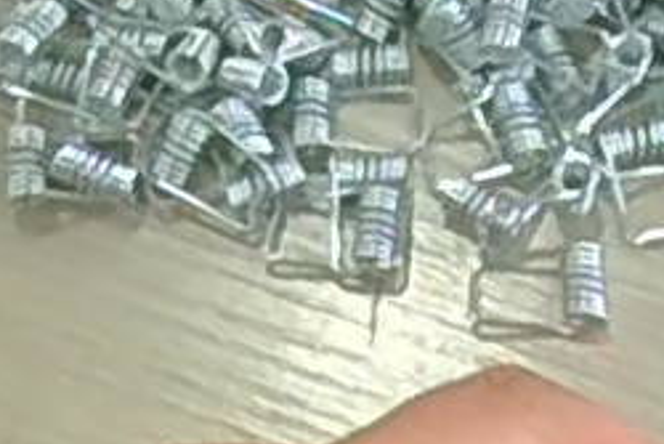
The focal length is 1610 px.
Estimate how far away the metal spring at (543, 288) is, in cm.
27.6
